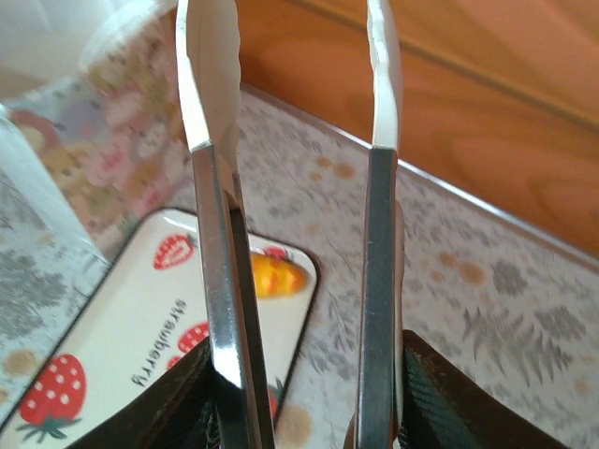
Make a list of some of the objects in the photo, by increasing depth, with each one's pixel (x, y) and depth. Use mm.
1. cartoon bear print bag: [95, 151], 366 mm
2. white strawberry print tray: [149, 311], 458 mm
3. yellow orange toy: [273, 277], 463 mm

